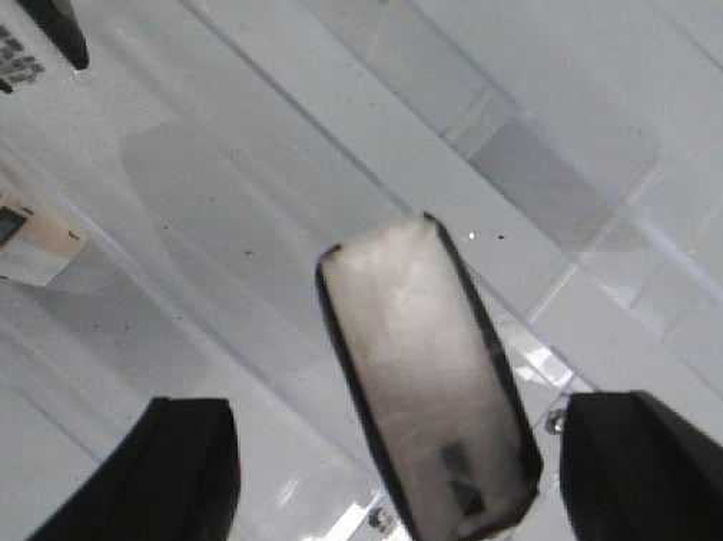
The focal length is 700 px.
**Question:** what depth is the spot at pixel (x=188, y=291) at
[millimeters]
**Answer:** Depth: 260 millimeters.

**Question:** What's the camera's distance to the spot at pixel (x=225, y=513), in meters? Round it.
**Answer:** Somewhere near 0.11 meters.

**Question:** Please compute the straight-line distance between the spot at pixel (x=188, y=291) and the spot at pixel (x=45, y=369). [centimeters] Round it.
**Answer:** I'd say 5 centimeters.

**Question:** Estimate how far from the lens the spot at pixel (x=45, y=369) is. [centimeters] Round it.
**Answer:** 25 centimeters.

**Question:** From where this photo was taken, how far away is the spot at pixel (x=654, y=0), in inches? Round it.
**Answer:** It's roughly 12 inches from the lens.

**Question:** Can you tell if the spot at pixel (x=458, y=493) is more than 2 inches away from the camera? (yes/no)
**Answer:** Yes

